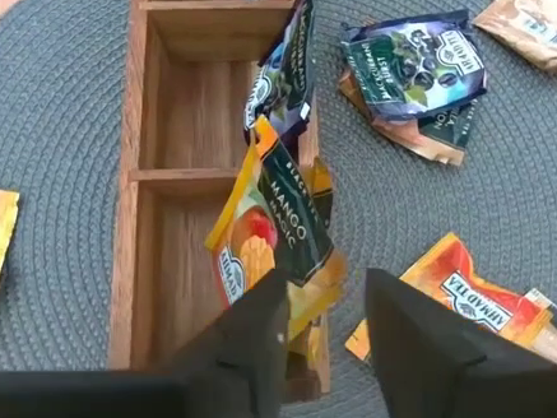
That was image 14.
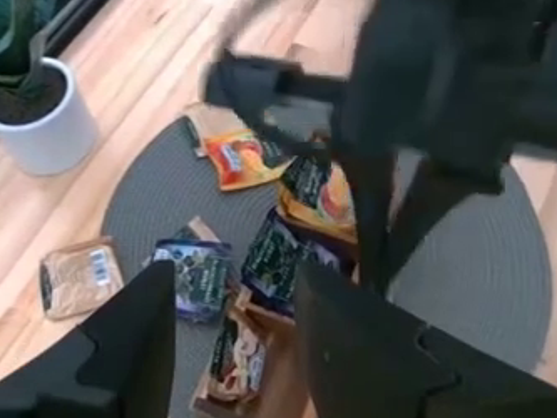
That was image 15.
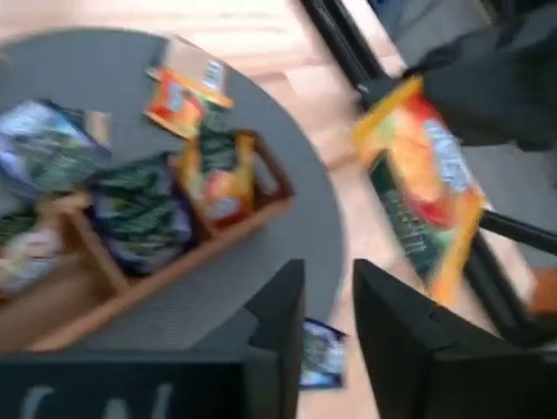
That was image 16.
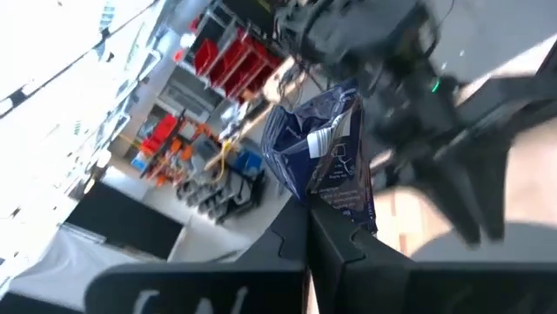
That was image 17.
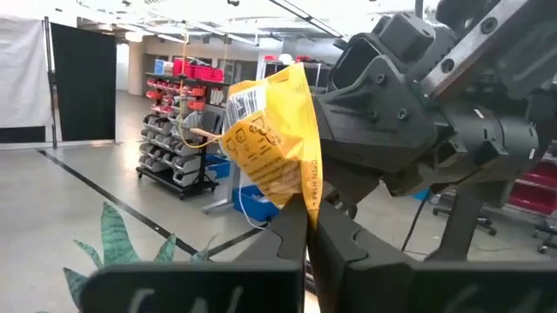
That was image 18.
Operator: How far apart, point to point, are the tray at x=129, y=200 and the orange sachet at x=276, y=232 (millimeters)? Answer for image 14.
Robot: Straight line: 63 millimetres.
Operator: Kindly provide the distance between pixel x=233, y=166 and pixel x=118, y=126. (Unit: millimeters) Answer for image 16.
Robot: I get 109 millimetres.
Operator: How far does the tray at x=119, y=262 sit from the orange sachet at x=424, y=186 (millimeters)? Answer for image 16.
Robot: Straight line: 217 millimetres.
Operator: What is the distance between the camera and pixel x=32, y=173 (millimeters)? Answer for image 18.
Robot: The depth is 3069 millimetres.
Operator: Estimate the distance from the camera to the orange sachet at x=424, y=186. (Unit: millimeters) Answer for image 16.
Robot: The camera is 144 millimetres from the orange sachet at x=424, y=186.
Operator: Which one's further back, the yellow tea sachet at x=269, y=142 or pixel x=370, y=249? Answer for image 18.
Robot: That's the yellow tea sachet at x=269, y=142.
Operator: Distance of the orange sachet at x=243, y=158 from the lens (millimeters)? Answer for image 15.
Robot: 513 millimetres, roughly.
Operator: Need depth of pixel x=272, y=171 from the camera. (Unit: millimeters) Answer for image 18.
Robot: Maybe 107 millimetres.
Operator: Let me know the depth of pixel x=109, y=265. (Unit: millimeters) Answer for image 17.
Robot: Looks like 4076 millimetres.
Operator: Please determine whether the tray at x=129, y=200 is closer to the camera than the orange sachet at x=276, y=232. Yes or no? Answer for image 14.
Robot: No
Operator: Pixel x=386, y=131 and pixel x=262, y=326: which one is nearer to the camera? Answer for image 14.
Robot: Pixel x=262, y=326 is closer.
